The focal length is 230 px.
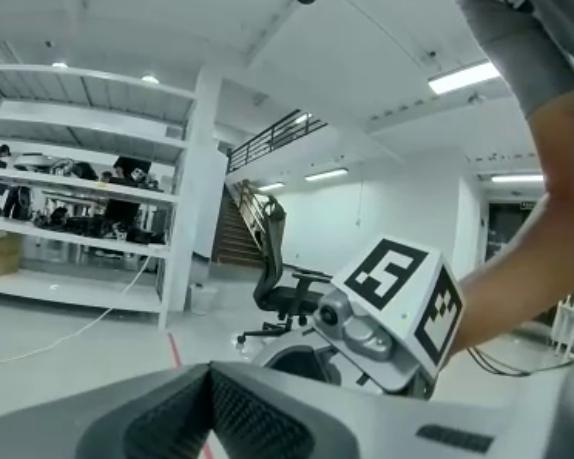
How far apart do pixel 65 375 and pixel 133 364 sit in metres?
0.42

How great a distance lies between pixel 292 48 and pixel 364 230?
12.908ft

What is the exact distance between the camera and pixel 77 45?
5.612 ft

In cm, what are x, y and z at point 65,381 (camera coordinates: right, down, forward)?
(-102.8, 76.9, 65.4)

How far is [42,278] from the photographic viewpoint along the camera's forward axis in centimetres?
126.1

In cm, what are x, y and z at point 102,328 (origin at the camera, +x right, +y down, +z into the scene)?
(-132.2, 75.4, 126.1)

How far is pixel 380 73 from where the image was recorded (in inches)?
107.02

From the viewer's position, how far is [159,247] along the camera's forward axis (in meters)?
1.72

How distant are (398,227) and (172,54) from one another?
4.77m

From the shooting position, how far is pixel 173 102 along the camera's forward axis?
176.1 cm

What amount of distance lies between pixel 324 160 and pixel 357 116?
2.27 m

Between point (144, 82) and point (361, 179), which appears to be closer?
point (144, 82)

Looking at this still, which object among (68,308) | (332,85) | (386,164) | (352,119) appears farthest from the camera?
(386,164)

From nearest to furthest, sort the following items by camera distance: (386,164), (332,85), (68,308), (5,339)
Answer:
(5,339) < (68,308) < (332,85) < (386,164)

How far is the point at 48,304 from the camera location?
1195 millimetres

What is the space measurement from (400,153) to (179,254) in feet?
15.02

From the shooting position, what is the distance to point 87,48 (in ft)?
5.95

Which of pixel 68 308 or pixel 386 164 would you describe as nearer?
pixel 68 308

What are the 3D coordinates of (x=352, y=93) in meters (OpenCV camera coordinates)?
(1.021, -1.927, 3.236)

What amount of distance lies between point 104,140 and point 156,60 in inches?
59.72

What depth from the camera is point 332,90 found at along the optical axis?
3217mm

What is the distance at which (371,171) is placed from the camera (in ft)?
17.91

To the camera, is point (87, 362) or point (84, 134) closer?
point (87, 362)
